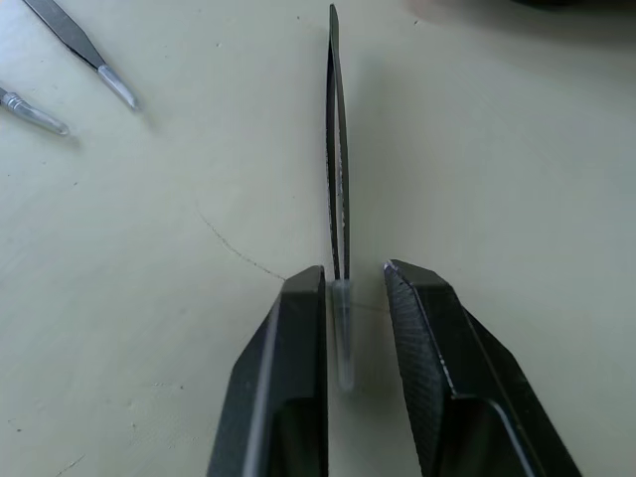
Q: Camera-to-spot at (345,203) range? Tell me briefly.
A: About 11.2 centimeters from the camera.
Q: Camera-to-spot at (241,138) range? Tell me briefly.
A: About 12.2 centimeters from the camera.
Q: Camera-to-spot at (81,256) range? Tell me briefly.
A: About 10.6 centimeters from the camera.
